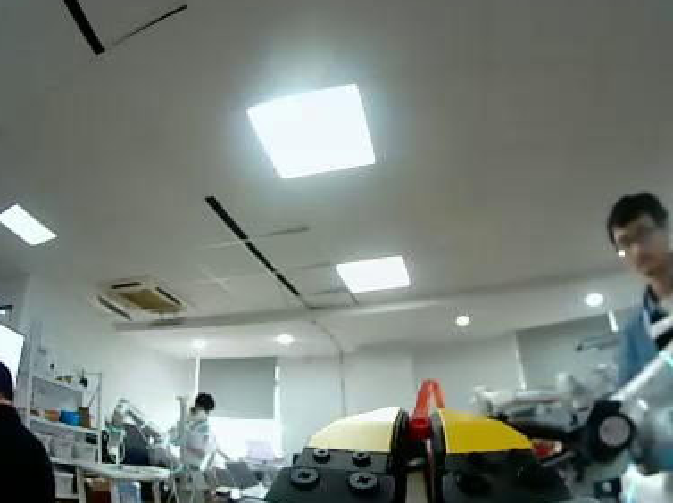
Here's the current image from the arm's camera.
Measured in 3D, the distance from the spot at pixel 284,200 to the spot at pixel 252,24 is 1.30 metres.
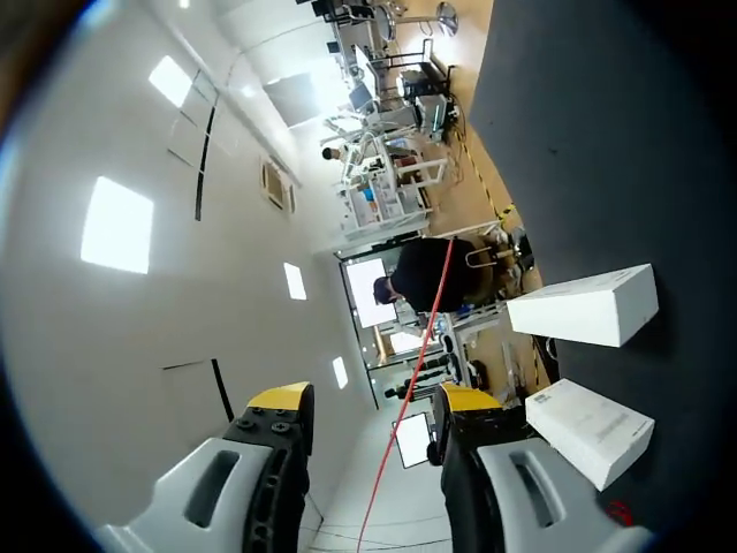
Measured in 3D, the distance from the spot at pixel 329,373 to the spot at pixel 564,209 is 4.40 metres.
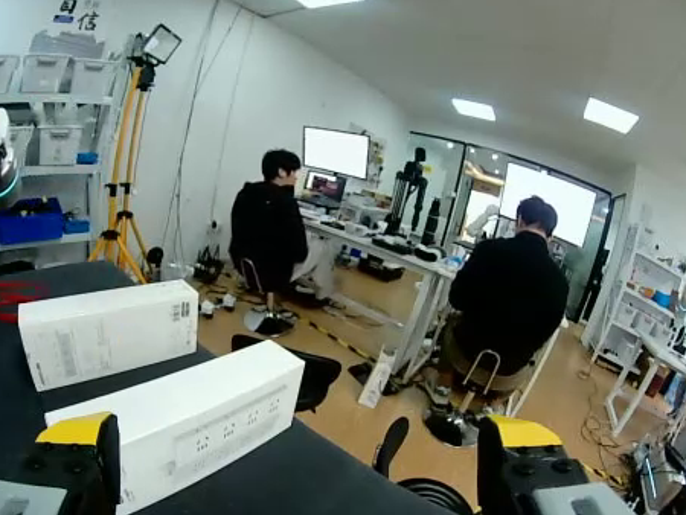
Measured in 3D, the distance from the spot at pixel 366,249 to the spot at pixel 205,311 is 1.14 metres.
